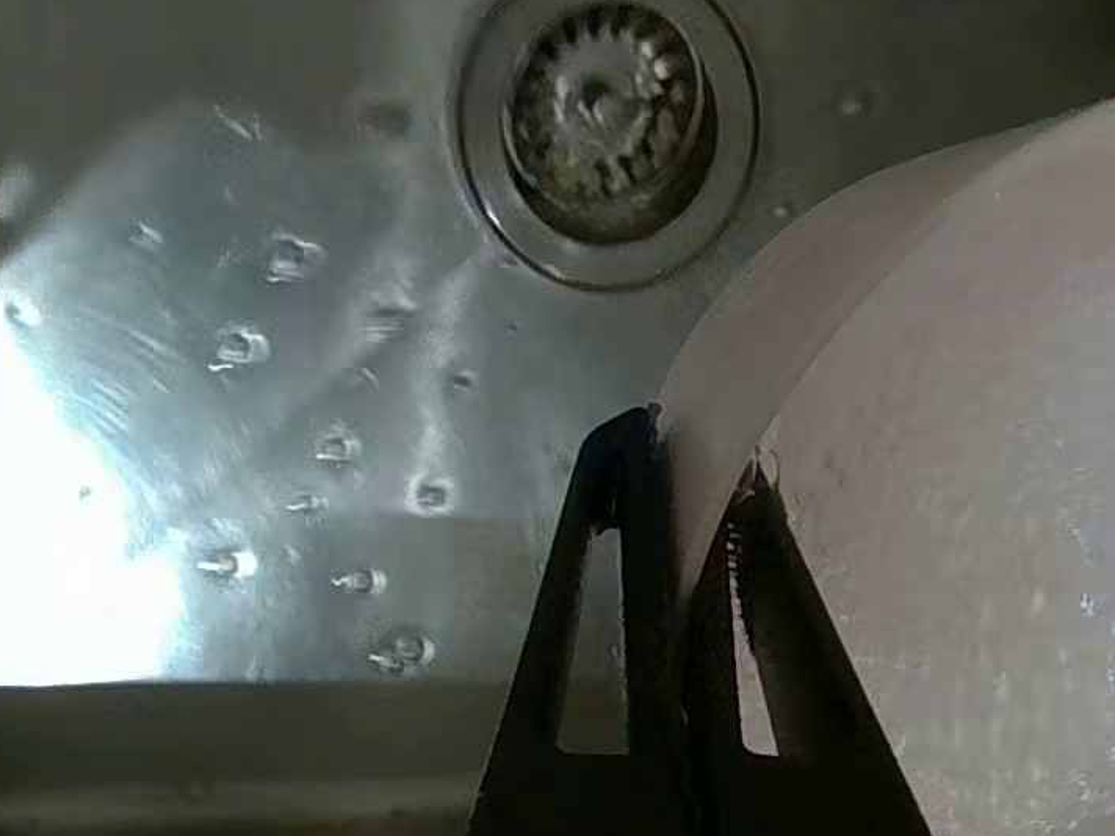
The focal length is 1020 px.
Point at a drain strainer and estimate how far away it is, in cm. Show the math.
Position in the image: (606, 102)
Opposite edges: (467, 65), (745, 176)
Apparent size = √((745 - 467)² + (176 - 65)²) = 299 px
Physical size ≈ 11.6 cm
Distance from the camera = focal length · physical size / apparent size = 1020 · 11.6 / 299 = 39.6 cm
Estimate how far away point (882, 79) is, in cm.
40.9
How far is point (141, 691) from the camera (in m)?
0.370
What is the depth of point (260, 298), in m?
0.353
